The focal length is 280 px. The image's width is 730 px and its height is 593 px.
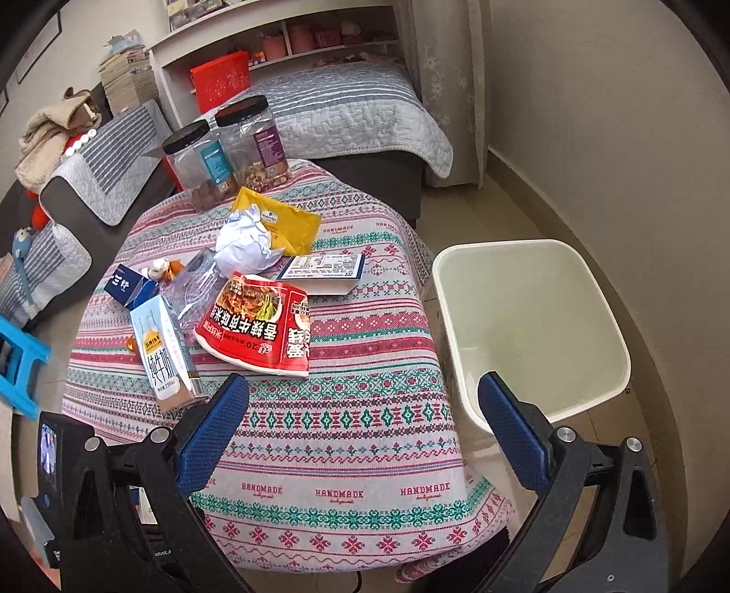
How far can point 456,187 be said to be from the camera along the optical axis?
0.846 m

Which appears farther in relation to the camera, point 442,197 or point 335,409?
point 442,197

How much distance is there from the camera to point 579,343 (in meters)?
0.304

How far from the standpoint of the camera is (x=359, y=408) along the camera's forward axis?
0.787ft

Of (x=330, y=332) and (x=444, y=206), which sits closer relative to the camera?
(x=330, y=332)

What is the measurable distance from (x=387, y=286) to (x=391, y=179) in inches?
14.59

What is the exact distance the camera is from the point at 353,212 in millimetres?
393

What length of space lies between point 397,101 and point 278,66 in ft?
3.260

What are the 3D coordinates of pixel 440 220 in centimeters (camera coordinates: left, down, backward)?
(-21.3, -22.0, -75.8)

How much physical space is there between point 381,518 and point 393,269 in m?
0.260

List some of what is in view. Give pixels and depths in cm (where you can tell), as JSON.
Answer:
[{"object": "yellow packet", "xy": [288, 224], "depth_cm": 33.9}, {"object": "white bin", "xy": [607, 319]}, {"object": "patterned cloth", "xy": [356, 411], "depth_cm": 23.8}, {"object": "booklet", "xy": [324, 269], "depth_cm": 29.5}, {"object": "blue stool", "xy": [18, 361]}, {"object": "clear bottle", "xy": [196, 283]}]

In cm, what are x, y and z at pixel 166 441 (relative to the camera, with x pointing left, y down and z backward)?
(5.9, 4.3, -6.0)

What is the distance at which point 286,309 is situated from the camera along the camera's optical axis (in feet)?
0.847

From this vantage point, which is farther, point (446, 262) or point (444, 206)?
point (444, 206)

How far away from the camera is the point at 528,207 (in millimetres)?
710

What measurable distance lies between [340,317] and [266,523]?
22.3 cm

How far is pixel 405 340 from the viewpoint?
0.274 meters

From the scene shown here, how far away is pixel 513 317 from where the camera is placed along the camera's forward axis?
44.9 centimetres
